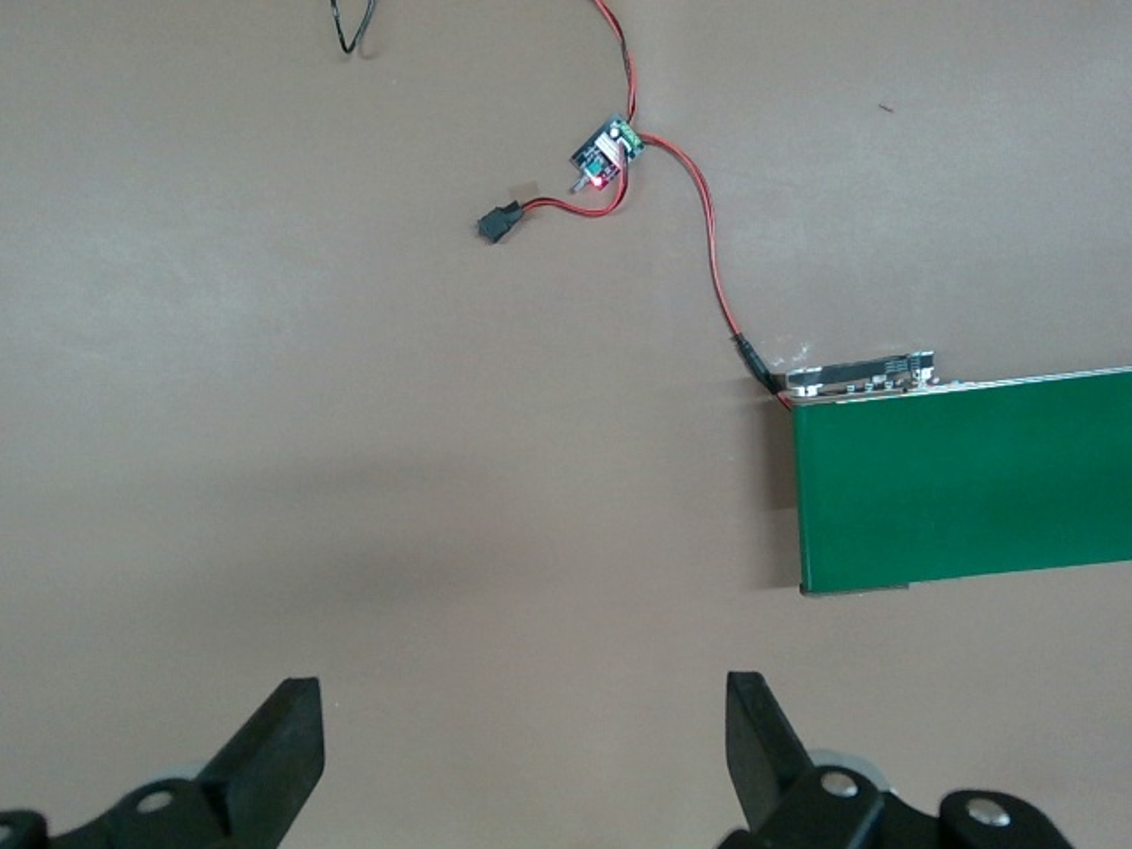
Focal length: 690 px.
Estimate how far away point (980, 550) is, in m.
0.523
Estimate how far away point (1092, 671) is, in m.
0.615
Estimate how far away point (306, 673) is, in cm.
63.1
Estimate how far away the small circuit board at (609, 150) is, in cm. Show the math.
Physical span: about 6.5 cm
Edge pixels: (571, 189), (631, 129)
Apparent span = sqrt((631 - 571)^2 + (189 - 129)^2) = 85 px
Depth = focal length * physical span / apparent span = 690 * 6.5 / 85 = 52.8 cm
